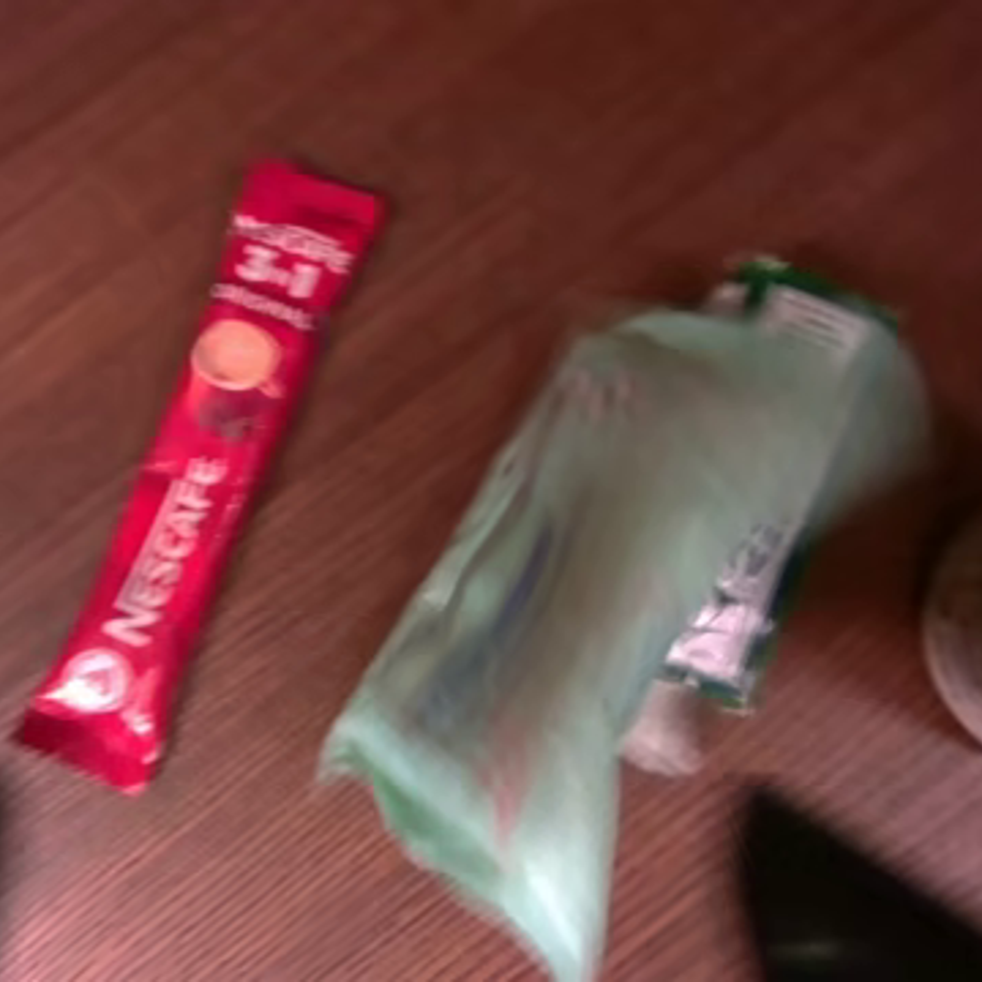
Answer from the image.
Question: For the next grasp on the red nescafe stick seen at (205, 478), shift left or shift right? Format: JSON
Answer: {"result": "left"}

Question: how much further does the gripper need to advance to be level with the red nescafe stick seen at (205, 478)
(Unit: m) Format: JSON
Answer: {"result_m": 0.123}

